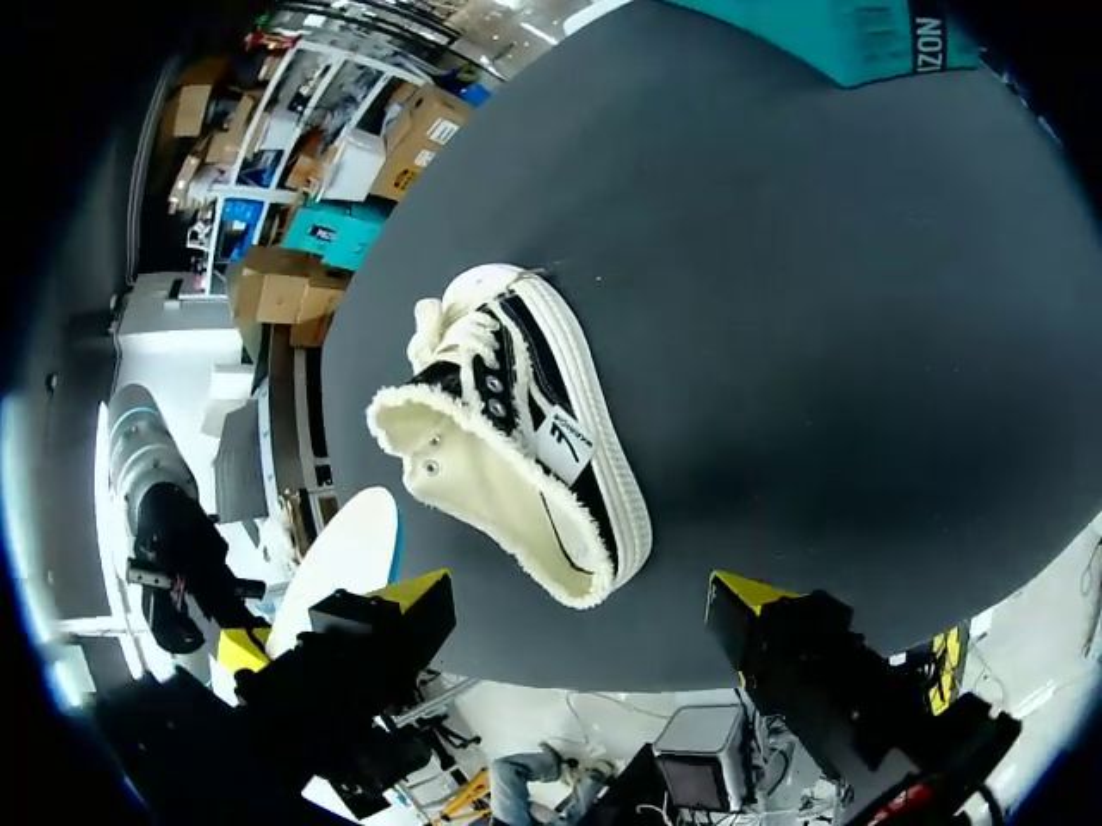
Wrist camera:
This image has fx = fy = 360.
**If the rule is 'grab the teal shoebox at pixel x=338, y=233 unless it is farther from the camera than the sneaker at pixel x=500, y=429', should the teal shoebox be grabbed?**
no

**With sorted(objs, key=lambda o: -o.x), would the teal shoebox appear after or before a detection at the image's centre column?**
after

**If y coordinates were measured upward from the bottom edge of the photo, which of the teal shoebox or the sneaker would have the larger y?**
the teal shoebox

